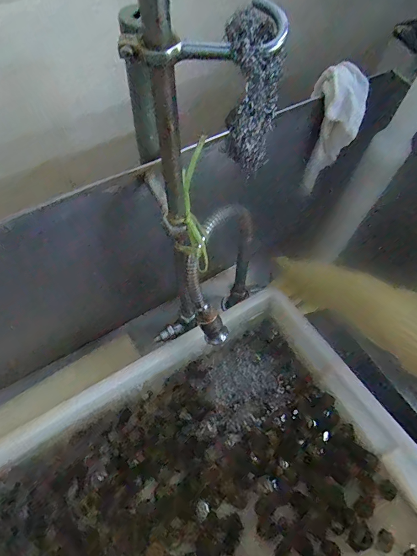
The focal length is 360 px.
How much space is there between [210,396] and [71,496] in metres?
0.21

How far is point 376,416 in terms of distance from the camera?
0.44 m

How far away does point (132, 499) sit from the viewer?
444mm

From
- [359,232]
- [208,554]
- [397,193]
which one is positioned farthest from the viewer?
[359,232]

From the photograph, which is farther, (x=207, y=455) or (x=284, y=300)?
(x=284, y=300)

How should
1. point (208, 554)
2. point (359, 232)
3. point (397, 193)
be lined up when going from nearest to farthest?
point (208, 554) → point (397, 193) → point (359, 232)

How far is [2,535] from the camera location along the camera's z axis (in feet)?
1.36

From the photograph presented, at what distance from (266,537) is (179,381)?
8.39 inches

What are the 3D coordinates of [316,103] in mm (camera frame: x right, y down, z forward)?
(137, -222, 453)

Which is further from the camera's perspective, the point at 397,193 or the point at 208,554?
the point at 397,193

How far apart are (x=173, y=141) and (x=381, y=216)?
389mm

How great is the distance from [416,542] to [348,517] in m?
0.08

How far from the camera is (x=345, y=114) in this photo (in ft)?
1.41

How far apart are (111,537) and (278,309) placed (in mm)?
357

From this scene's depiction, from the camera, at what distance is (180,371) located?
0.51 m

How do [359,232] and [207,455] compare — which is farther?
[359,232]

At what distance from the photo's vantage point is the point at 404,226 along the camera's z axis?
514 mm

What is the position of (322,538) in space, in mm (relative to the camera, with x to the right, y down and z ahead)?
(137, 313, 428)

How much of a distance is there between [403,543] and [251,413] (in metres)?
0.23

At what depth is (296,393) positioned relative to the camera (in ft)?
1.66

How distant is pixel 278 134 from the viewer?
0.53 metres

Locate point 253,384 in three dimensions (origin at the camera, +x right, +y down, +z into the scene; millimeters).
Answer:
(64, 150, 504)

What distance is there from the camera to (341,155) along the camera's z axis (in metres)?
0.48
